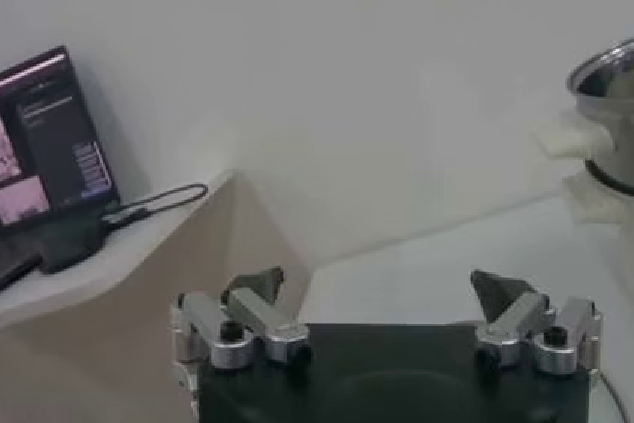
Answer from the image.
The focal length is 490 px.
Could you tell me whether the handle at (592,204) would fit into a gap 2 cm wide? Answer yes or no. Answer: no
